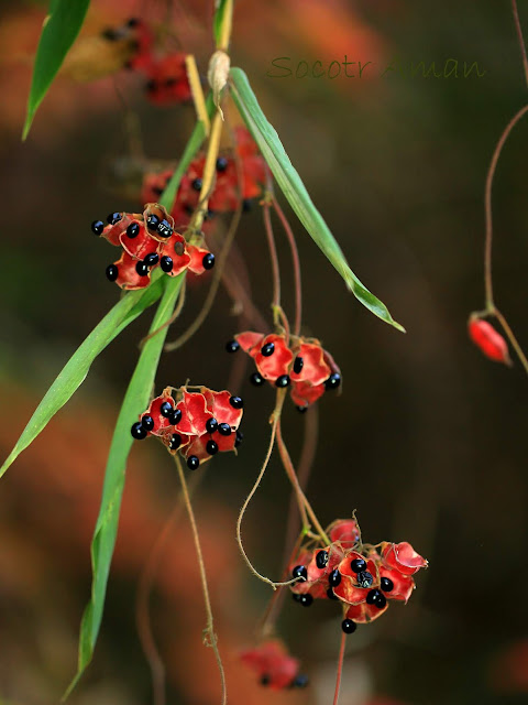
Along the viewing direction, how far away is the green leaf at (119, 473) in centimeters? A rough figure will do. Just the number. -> 39
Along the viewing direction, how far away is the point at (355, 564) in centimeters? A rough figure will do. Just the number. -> 37
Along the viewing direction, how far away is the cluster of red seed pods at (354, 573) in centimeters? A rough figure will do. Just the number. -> 37
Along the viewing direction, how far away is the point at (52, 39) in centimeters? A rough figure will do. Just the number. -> 42
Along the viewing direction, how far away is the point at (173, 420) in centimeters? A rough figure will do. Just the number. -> 37
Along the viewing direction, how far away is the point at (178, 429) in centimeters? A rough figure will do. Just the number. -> 37
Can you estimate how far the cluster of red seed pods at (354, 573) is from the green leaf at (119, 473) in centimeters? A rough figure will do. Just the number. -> 8
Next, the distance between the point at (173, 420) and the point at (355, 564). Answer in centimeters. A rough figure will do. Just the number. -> 7
